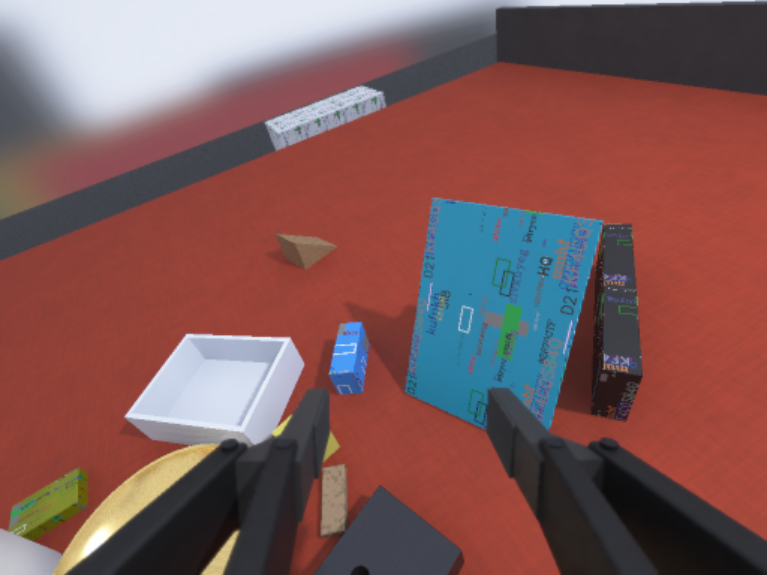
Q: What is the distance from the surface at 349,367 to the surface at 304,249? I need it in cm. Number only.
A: 24.9
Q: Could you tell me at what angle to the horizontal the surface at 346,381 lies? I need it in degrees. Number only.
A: 89
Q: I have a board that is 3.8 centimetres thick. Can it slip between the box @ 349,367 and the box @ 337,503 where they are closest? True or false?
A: True
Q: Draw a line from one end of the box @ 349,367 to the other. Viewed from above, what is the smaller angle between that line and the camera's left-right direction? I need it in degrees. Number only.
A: 86
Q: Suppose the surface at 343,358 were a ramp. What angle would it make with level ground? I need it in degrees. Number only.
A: 0
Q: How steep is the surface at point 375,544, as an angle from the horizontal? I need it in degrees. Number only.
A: 0
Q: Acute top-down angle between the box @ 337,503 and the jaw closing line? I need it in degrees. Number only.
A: 85
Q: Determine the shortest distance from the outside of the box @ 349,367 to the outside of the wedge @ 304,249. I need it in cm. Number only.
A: 18.0
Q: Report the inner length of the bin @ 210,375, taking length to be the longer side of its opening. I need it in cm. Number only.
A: 13.0
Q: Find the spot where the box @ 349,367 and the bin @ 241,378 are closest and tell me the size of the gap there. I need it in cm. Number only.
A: 4.9
